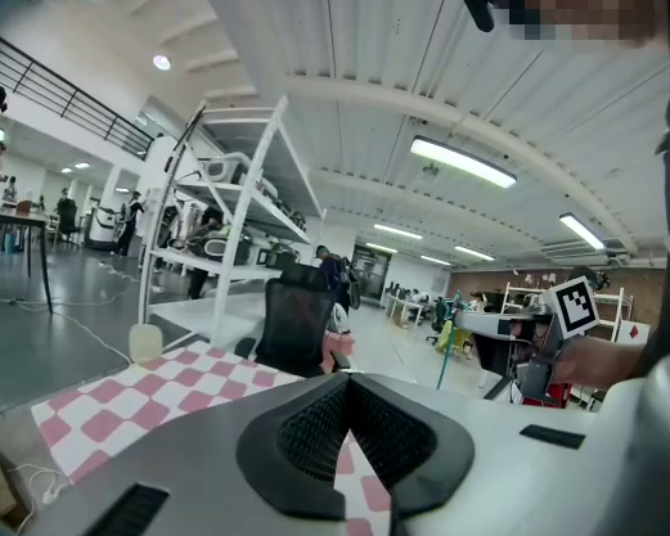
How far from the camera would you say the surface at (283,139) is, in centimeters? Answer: 104.7 cm.
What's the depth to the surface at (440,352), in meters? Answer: 3.486 m.
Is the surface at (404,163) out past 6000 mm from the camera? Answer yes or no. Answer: No.
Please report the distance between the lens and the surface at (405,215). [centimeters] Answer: 410.1 cm.
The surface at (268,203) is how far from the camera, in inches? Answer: 43.4 in.
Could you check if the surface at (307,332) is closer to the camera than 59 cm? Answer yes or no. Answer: No.
